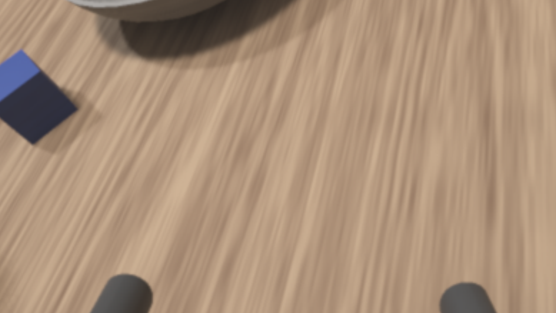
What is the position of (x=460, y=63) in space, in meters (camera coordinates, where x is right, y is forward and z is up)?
(0.069, 0.181, 0.035)

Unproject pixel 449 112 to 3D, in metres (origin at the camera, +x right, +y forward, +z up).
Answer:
(0.061, 0.170, 0.016)

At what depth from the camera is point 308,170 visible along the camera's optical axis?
0.574 feet

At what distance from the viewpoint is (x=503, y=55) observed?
6.97 inches

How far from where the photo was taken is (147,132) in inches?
8.44

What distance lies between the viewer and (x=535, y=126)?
15.6 cm

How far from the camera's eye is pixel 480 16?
0.19 m

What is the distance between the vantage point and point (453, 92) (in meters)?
0.17

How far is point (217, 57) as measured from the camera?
9.01 inches

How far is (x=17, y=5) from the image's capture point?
326 millimetres

